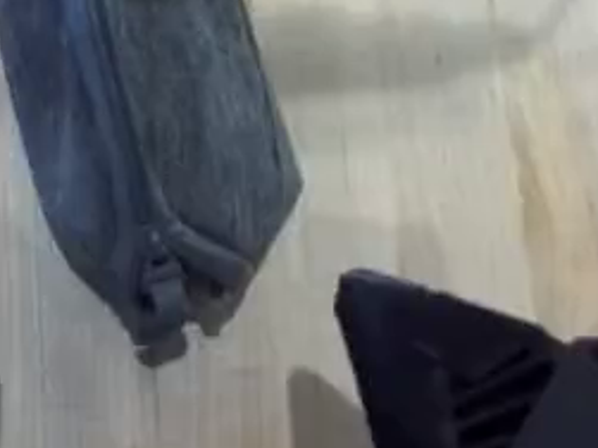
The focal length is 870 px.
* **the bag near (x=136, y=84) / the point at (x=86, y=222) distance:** 4.3 centimetres.
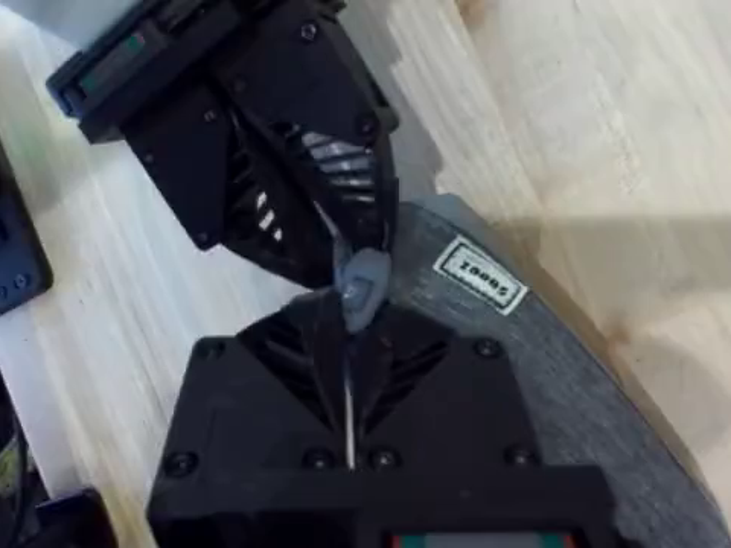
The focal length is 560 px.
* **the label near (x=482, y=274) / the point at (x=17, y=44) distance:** 32.3 centimetres.
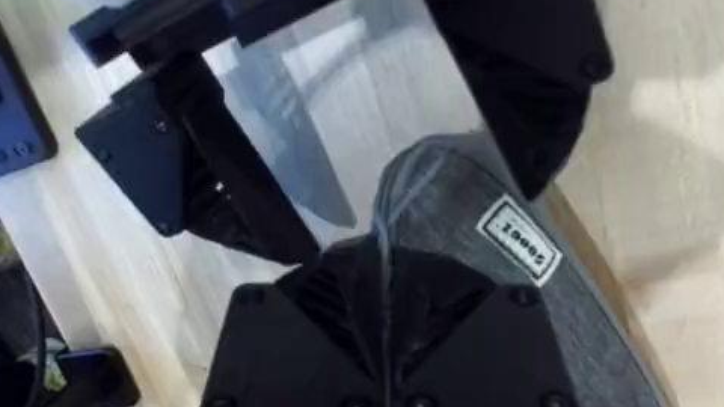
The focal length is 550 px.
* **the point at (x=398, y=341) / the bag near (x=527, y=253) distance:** 9.6 centimetres.
